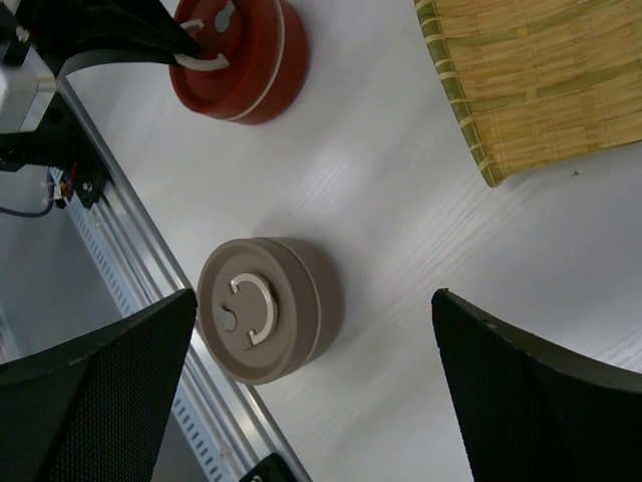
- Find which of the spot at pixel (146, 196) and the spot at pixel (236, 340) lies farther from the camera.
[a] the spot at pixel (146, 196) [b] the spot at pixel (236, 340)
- [a]
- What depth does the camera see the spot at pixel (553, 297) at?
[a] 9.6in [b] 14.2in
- [a]
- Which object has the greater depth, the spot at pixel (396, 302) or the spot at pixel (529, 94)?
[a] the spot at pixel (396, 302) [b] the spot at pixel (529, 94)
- [a]
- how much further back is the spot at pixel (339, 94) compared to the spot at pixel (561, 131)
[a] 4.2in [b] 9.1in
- [a]
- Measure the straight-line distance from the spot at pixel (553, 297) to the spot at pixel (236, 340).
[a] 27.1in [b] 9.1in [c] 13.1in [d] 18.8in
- [b]
